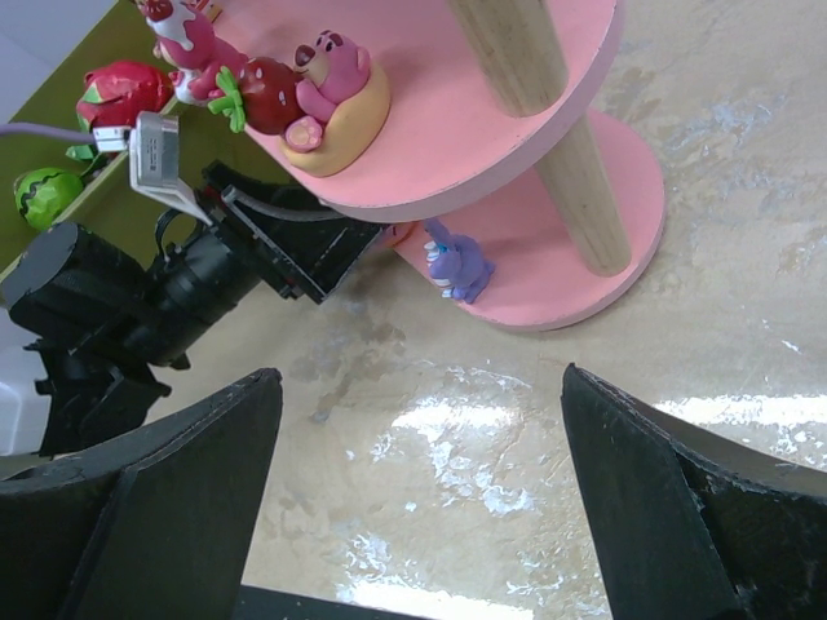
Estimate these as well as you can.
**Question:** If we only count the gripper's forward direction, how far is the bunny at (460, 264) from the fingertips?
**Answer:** 14.4cm

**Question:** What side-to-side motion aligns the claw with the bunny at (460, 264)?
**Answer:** 2.4cm right

